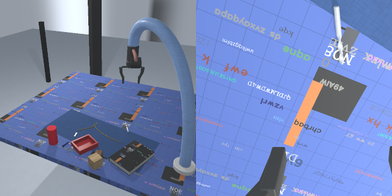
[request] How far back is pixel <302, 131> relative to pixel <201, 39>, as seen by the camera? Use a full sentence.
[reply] The front-to-back separation from pixel <201, 39> back to pixel <302, 131> is 2.6 inches.
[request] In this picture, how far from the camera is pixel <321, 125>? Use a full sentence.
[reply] The distance from the camera to pixel <321, 125> is 19.5 inches.
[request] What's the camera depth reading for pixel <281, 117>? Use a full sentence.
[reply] In camera coordinates, pixel <281, 117> has a depth of 19.5 inches.
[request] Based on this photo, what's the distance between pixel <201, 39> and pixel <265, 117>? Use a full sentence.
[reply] The estimated distance from pixel <265, 117> to pixel <201, 39> is 6.3 inches.
